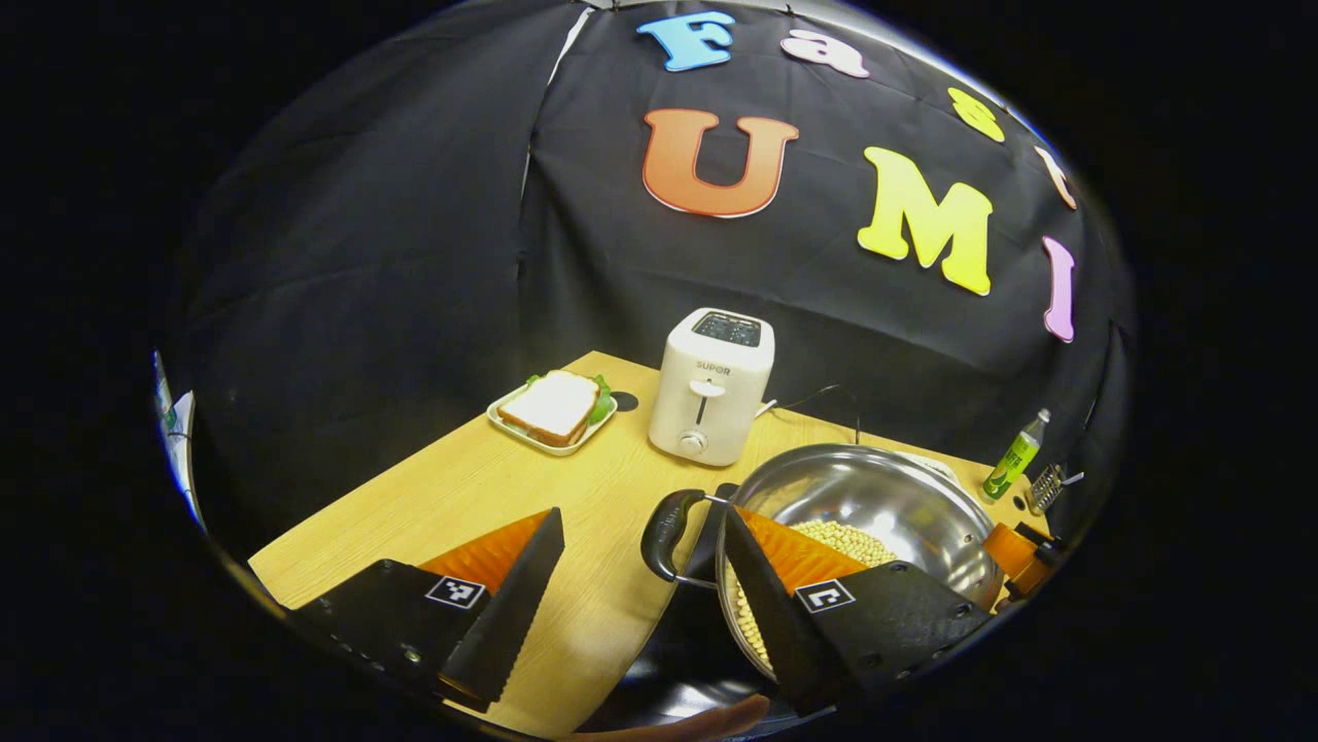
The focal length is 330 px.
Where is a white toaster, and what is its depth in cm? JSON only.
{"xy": [721, 341], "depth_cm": 34.5}
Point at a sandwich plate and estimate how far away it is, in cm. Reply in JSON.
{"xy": [515, 431], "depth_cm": 35.9}
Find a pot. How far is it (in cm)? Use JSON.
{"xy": [858, 485], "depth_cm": 26.3}
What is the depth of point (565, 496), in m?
0.295
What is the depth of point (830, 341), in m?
0.547
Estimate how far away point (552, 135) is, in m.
0.495
